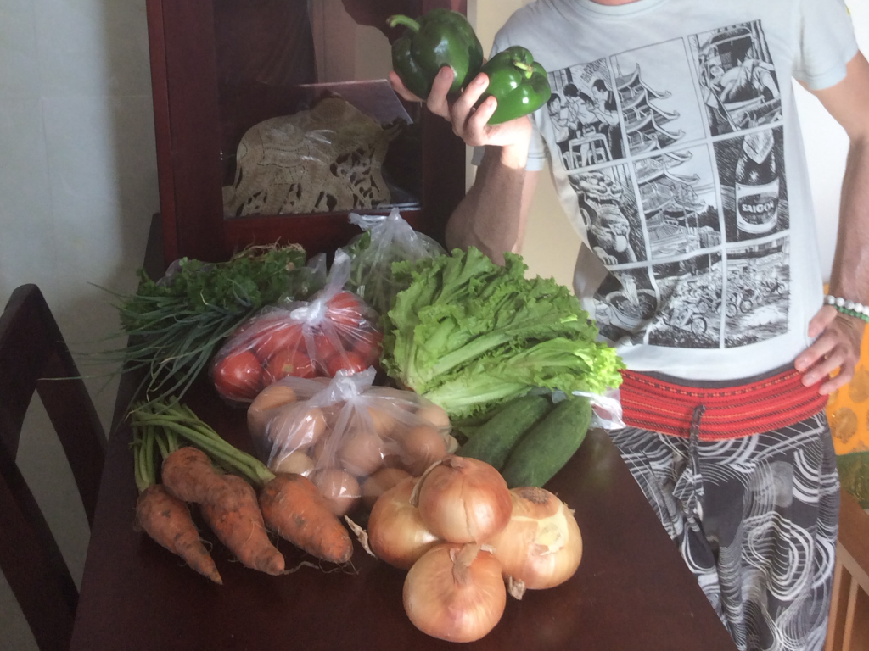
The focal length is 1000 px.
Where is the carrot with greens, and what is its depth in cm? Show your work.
Position in the image: (273, 488)
Edges: (149, 403), (351, 553)
Span in pixels = sqrt((351 - 149)^2 + (553 - 403)^2) = 252 px
Physical span: about 23.0 cm
Depth = focal length * physical span / span in pixels = 1000 * 23.0 / 252 = 91.3 cm
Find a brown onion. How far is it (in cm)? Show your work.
Position in the image: (538, 541)
Edges: (535, 588), (541, 488)
Span in pixels = sqrt((541 - 535)^2 + (588 - 488)^2) = 100 px
Physical span: about 8.6 cm
Depth = focal length * physical span / span in pixels = 1000 * 8.6 / 100 = 86.0 cm
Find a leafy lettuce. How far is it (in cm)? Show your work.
Position in the image: (490, 333)
Edges: (386, 316), (620, 361)
Span in pixels = sqrt((620 - 386)^2 + (361 - 316)^2) = 238 px
Physical span: about 26.2 cm
Depth = focal length * physical span / span in pixels = 1000 * 26.2 / 238 = 110.1 cm
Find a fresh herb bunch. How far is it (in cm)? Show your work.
Position in the image: (203, 312)
Edges: (120, 360), (303, 249)
Span in pixels = sqrt((303 - 120)^2 + (360 - 249)^2) = 214 px
Physical span: about 25.8 cm
Depth = focal length * physical span / span in pixels = 1000 * 25.8 / 214 = 120.6 cm
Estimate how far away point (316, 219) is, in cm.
142.9
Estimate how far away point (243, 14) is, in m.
1.309
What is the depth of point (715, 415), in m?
1.321
